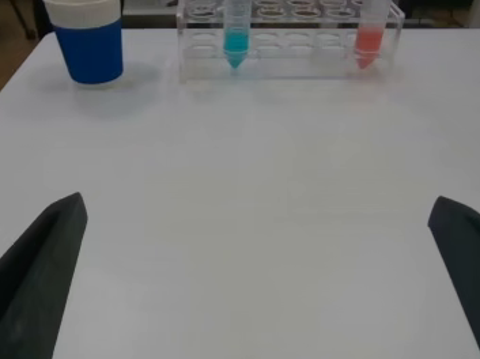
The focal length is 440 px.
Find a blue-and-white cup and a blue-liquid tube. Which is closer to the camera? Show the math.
Blue-and-white cup: pixel (84, 6), depth ≈ 41.3 cm
Blue-liquid tube: pixel (235, 56), depth ≈ 48.0 cm
Depths: 41.3 < 48.0
Answer: blue-and-white cup
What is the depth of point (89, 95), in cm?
47.0
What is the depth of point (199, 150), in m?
0.40
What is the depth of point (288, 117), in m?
0.44
